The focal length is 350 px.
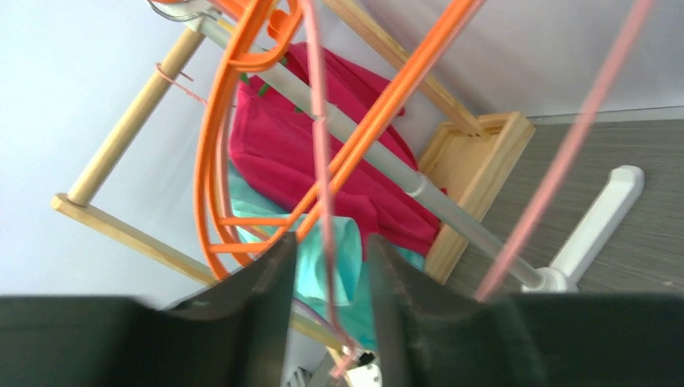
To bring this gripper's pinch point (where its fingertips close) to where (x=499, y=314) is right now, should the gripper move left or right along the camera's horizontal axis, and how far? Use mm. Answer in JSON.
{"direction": "right", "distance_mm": 20}

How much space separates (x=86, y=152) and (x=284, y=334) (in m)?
0.701

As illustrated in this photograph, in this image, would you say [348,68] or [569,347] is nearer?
[569,347]

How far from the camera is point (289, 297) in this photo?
0.121m

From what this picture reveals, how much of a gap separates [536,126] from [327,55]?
42.7 centimetres

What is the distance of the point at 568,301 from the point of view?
3.4cm

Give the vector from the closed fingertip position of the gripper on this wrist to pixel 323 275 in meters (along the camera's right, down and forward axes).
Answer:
(-0.013, 0.070, 0.247)

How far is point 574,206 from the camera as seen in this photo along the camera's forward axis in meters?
0.490

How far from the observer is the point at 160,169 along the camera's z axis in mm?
681

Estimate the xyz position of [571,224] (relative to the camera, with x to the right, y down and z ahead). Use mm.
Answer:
(323, 37, 478)

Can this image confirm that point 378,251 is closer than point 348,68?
Yes

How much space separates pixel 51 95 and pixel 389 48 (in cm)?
60.4

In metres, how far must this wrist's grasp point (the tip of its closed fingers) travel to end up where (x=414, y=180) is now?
0.217

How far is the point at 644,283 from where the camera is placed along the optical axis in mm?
374

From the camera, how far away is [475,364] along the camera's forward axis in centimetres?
4.3

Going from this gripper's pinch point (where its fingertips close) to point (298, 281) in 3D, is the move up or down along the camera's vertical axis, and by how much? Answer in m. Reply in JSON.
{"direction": "down", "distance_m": 0.082}

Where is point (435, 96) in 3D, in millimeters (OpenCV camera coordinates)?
(193, -199, 682)

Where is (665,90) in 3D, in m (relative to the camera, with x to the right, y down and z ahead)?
(0.432, -0.141, 0.455)

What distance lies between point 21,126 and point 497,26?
0.812 meters

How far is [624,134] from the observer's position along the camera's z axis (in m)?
0.489

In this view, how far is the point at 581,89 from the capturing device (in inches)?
21.19

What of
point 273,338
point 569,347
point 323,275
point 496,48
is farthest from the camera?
point 496,48

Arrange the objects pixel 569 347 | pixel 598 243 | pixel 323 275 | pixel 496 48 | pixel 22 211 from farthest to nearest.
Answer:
pixel 22 211 → pixel 496 48 → pixel 598 243 → pixel 323 275 → pixel 569 347

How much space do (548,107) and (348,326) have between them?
0.520 m

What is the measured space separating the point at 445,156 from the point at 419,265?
32.5cm

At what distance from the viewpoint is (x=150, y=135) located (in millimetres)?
665

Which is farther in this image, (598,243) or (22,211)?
(22,211)
